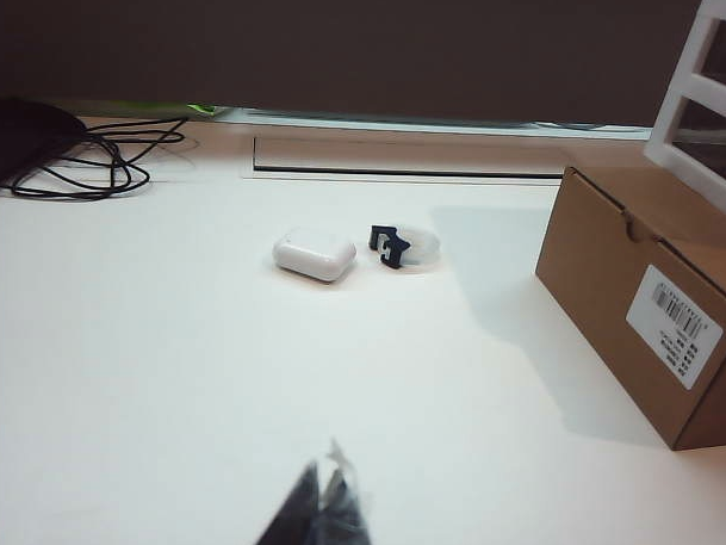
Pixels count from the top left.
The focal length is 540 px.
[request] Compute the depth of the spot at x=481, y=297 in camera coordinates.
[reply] It's roughly 39.1 centimetres from the lens.
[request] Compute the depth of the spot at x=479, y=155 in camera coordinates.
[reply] It's roughly 63.5 centimetres from the lens.
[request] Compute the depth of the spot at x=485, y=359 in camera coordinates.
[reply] It's roughly 33.6 centimetres from the lens.
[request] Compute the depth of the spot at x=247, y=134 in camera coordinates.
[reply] It's roughly 62.5 centimetres from the lens.
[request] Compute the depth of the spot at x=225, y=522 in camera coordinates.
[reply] It's roughly 23.4 centimetres from the lens.
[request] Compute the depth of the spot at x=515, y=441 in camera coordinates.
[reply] It's roughly 28.4 centimetres from the lens.
